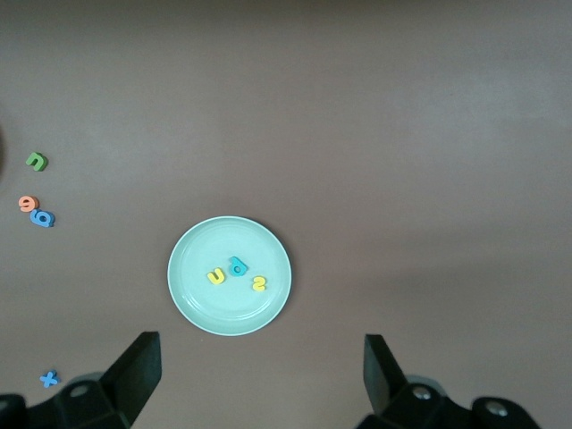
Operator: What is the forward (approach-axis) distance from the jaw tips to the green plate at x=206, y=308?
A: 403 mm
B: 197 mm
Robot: A
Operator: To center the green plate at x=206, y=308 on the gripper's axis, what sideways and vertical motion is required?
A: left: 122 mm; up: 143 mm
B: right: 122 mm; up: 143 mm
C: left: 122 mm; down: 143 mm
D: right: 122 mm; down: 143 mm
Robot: C
